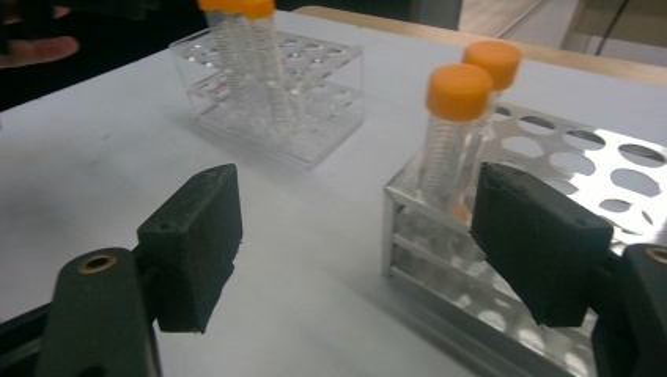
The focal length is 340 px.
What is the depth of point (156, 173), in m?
0.292
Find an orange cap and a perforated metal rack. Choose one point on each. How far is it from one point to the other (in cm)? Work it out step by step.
Orange cap: pixel (460, 84), depth ≈ 11.3 cm
Perforated metal rack: pixel (603, 167), depth ≈ 15.6 cm
Gap across the image ≈ 8.6 cm
Depth gap = 15.6 - 11.3 = 4.3 cm
Total distance = sqrt(gap across the image^2 + depth gap^2) = sqrt(8.6^2 + 4.3^2) = 9.6 cm
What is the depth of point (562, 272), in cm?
7.3
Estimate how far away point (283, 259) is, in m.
0.221
